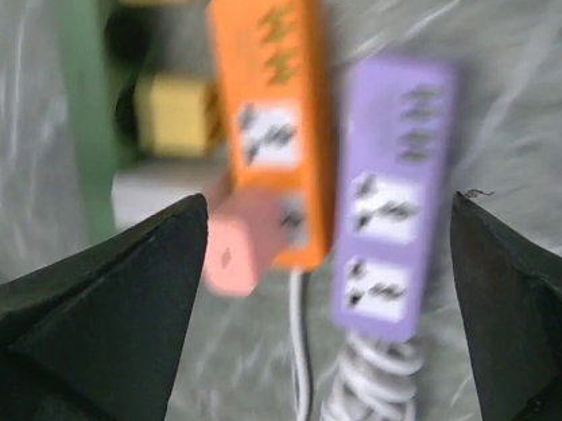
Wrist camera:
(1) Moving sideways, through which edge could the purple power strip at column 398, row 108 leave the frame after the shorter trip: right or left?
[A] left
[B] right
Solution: B
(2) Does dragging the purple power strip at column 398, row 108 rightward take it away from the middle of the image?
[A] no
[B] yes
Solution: B
